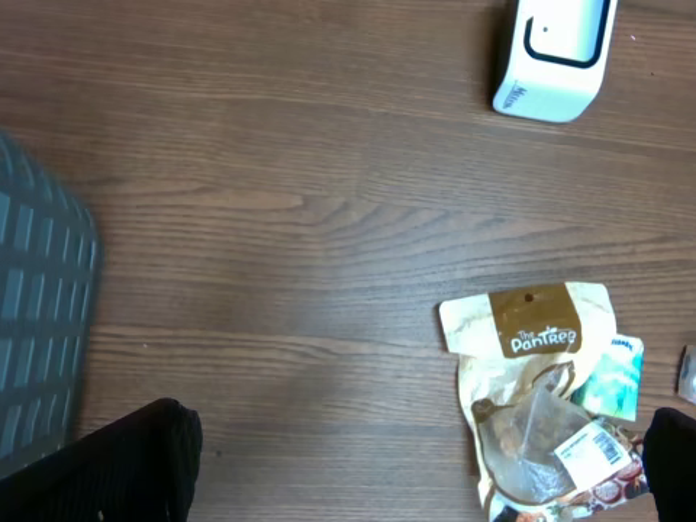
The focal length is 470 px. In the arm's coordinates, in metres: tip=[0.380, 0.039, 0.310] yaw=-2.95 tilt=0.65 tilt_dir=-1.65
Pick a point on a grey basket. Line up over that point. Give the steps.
Grey basket: at (26, 247)
Going straight down, the gripper lands at: (341, 362)
Offset right in the image ~ -0.178 m
Offset up in the image ~ 0.067 m
Image right, in the arm's axes = (cos(yaw), sin(yaw)) = (cos(-2.95), sin(-2.95)) = (-0.982, -0.190)
Image up, in the arm's axes = (-sin(yaw), cos(yaw)) = (0.190, -0.982)
Move = offset right * image right + offset up * image up = -0.178 * (-0.982, -0.190) + 0.067 * (0.190, -0.982) = (0.188, -0.032) m
Target = tip + move = (0.380, 0.039) + (0.188, -0.032) = (0.568, 0.007) m
Length of the move = sqrt(0.188**2 + (-0.032)**2) = 0.191 m
Lined up to begin with (within 0.02 m)? 0.191 >= 0.02, so no
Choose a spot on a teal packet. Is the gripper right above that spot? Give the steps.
Teal packet: at (606, 396)
Going straight down, the gripper lands at: (341, 362)
Offset right in the image ~ 0.231 m
Offset up in the image ~ -0.028 m
Image right, in the arm's axes = (cos(yaw), sin(yaw)) = (cos(-2.95), sin(-2.95)) = (-0.982, -0.190)
Image up, in the arm's axes = (-sin(yaw), cos(yaw)) = (0.190, -0.982)
Move = offset right * image right + offset up * image up = 0.231 * (-0.982, -0.190) + (-0.028) * (0.190, -0.982) = (-0.232, -0.016) m
Target = tip + move = (0.380, 0.039) + (-0.232, -0.016) = (0.148, 0.023) m
Length of the move = sqrt((-0.232)**2 + (-0.016)**2) = 0.233 m
Lined up (within 0.02 m)? 0.233 >= 0.02, so no
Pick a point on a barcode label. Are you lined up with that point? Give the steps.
Barcode label: at (593, 456)
Going straight down, the gripper lands at: (341, 362)
Offset right in the image ~ 0.195 m
Offset up in the image ~ -0.070 m
Image right, in the arm's axes = (cos(yaw), sin(yaw)) = (cos(-2.95), sin(-2.95)) = (-0.982, -0.190)
Image up, in the arm's axes = (-sin(yaw), cos(yaw)) = (0.190, -0.982)
Move = offset right * image right + offset up * image up = 0.195 * (-0.982, -0.190) + (-0.070) * (0.190, -0.982) = (-0.205, 0.032) m
Target = tip + move = (0.380, 0.039) + (-0.205, 0.032) = (0.175, 0.071) m
Length of the move = sqrt((-0.205)**2 + 0.032**2) = 0.207 m
Lined up (within 0.02 m)? 0.207 >= 0.02, so no
